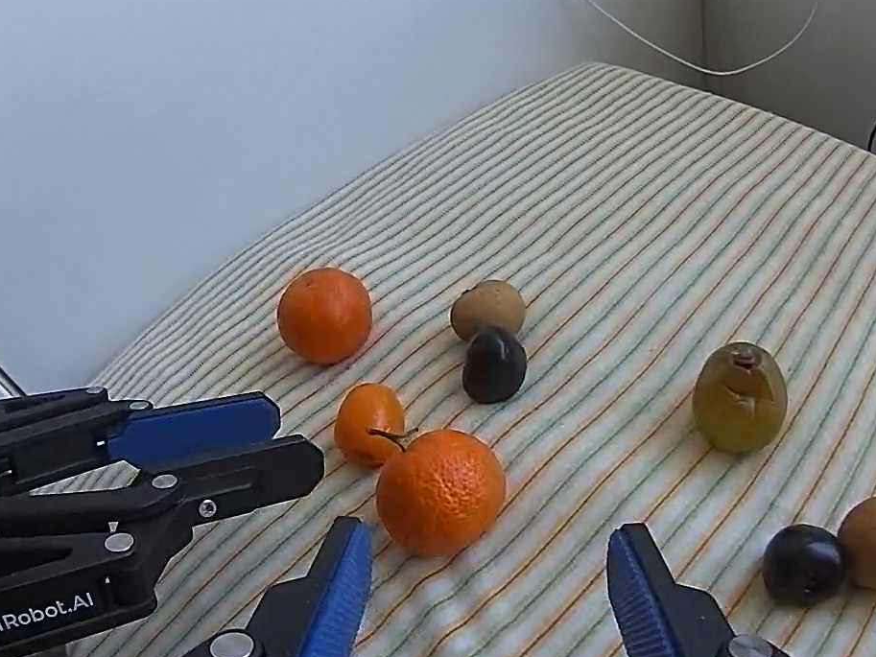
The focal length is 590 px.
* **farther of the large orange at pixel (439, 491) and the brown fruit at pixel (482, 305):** The brown fruit.
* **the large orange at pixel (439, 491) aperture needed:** 3.8 cm.
